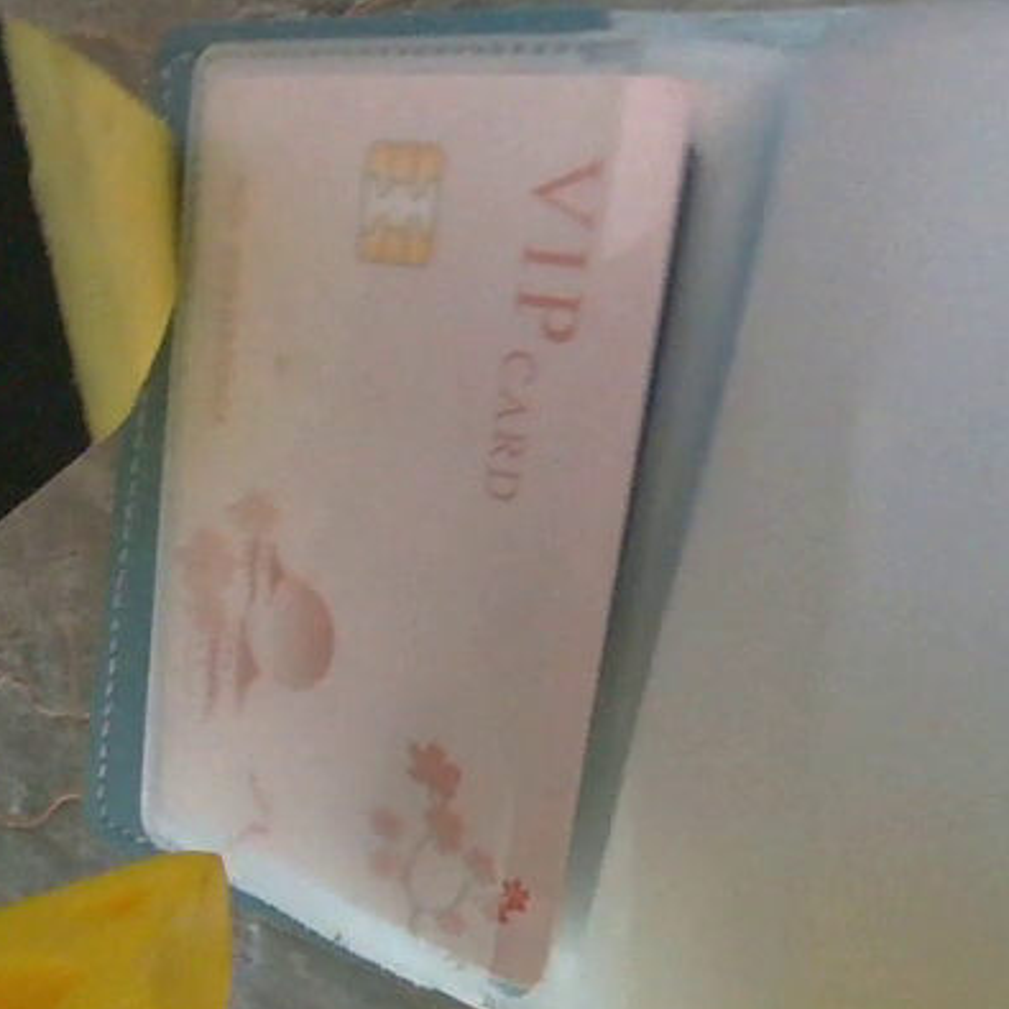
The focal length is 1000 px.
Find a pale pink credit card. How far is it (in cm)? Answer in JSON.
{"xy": [412, 364], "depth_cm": 9.6}
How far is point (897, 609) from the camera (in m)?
0.08
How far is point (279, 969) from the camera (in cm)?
13.1
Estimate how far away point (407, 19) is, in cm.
10.5
